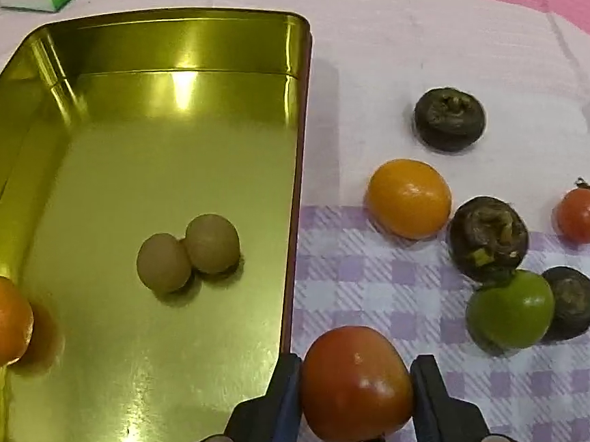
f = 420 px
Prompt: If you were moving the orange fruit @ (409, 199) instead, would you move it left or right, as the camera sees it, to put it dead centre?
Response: Left.

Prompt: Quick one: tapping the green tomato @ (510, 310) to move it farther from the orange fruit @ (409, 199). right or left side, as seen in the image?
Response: Left.

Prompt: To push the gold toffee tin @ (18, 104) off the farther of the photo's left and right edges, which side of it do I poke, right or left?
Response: Left.

